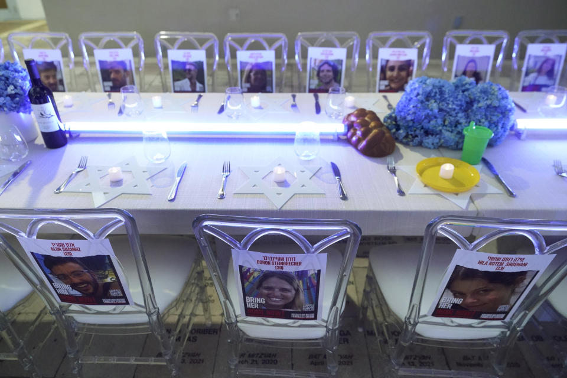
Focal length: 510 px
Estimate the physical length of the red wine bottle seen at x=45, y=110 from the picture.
close to 1.0 feet

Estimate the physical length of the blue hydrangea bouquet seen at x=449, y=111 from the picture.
close to 1.4 feet

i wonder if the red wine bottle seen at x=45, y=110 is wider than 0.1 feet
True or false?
True.

